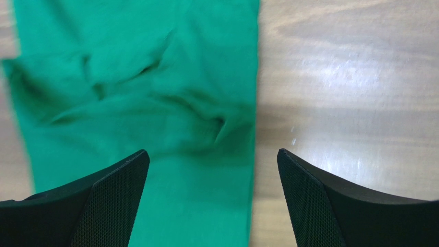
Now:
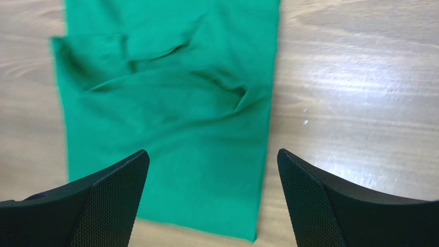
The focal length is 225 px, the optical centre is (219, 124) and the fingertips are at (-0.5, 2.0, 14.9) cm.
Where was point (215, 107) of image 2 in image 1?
[194, 134]
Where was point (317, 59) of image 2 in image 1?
[302, 75]
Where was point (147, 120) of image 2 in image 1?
[120, 149]
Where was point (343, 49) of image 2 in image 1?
[329, 63]
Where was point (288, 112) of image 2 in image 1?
[273, 132]
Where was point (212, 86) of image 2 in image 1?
[188, 112]
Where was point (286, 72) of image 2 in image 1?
[269, 90]
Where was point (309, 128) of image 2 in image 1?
[297, 148]
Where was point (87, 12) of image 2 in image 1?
[41, 29]
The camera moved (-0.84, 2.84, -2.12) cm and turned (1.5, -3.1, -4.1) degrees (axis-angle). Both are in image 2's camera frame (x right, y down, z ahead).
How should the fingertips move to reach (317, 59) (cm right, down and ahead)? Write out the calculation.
In image 1: (302, 75)
Lens distortion: small
Without the rotation = (302, 75) rotated by (-1.5, 3.1, 4.1) degrees = (319, 87)
Disparity in y = 87 − 59 = 28 px
Pixels from centre = 87 − 124 = -37 px
Depth = (focal length × move down − pixels from centre × move ahead) / disparity = (225 × 2.84 − (-37) × (-2.12)) / 28 = (639 − 78.44) / 28 = 560.56 / 28 = 20.0 cm
Right of the camera = (x − centre x) × depth / focal length = (317 − 219) × 20.0 / 225 = 8.7 cm
Down from the camera = (y − centre y) × depth / focal length = (59 − 124) × 20.0 / 225 = -5.8 cm
Offset = (right, down, depth) − fingertips = (8.7, -5.8, 20.0) − (-0.5, 2.0, 14.9) = (9.2, -7.8, 5.1) cm
Would closing now pinch that exact spot? no
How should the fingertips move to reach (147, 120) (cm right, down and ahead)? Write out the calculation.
In image 1: (120, 149)
Lens distortion: small
Without the rotation = (120, 149) rotated by (-1.5, 3.1, 4.1) degrees = (132, 148)
Disparity in y = 148 − 120 = 28 px
Pixels from centre = 148 − 124 = 24 px
Depth = (focal length × move down − pixels from centre × move ahead) / disparity = (225 × 2.84 − 24 × (-2.12)) / 28 = (639 − (-50.88)) / 28 = 689.88 / 28 = 24.6 cm
Right of the camera = (x − centre x) × depth / focal length = (147 − 219) × 24.6 / 225 = -7.9 cm
Down from the camera = (y − centre y) × depth / focal length = (120 − 124) × 24.6 / 225 = -0.4 cm
Offset = (right, down, depth) − fingertips = (-7.9, -0.4, 24.6) − (-0.5, 2.0, 14.9) = (-7.4, -2.4, 9.7) cm
Would closing now pinch that exact spot? no
